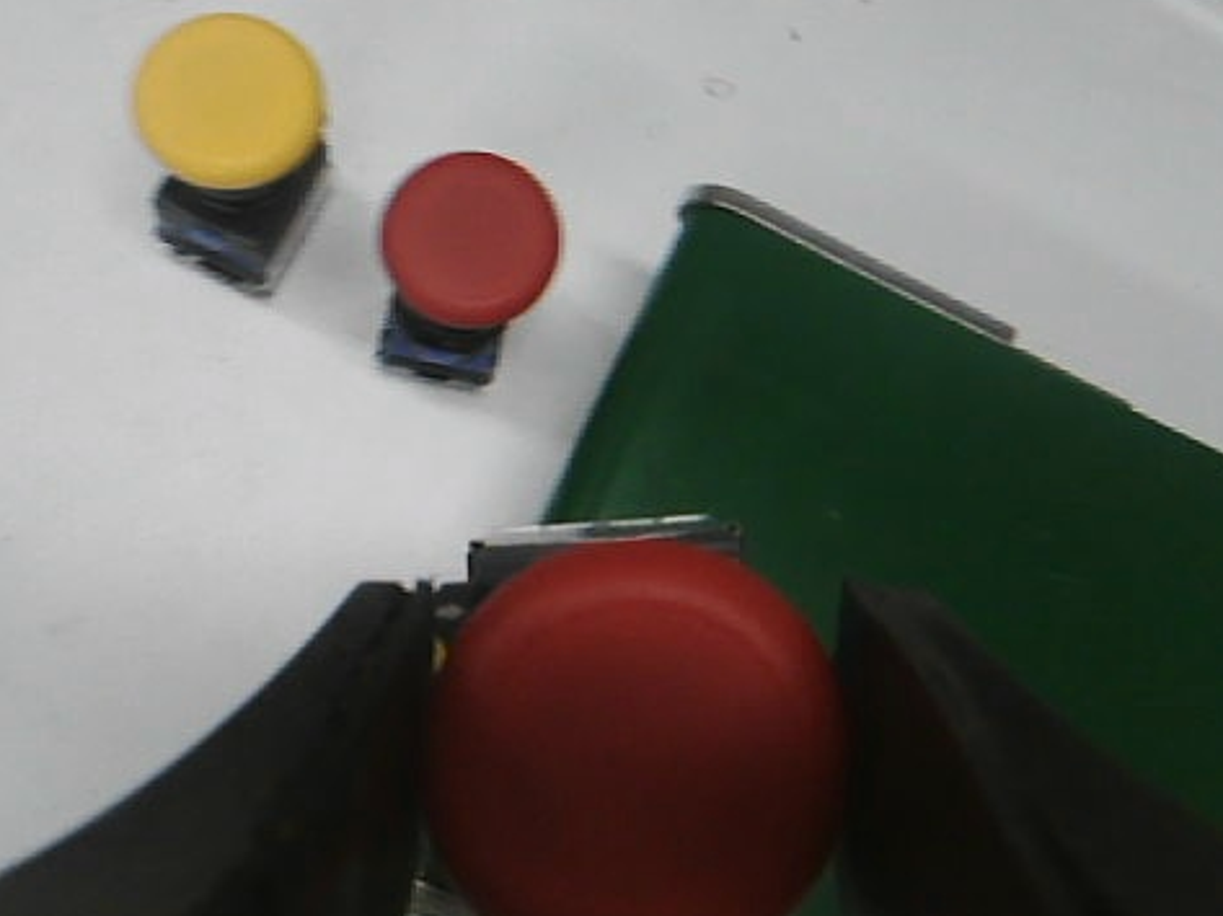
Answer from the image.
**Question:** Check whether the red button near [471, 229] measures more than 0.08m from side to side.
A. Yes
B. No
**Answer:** B. No

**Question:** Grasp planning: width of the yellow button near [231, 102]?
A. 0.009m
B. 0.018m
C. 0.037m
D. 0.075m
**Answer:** C. 0.037m

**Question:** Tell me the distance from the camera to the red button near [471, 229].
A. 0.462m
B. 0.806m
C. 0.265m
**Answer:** C. 0.265m

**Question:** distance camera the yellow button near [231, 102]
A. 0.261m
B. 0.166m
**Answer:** A. 0.261m

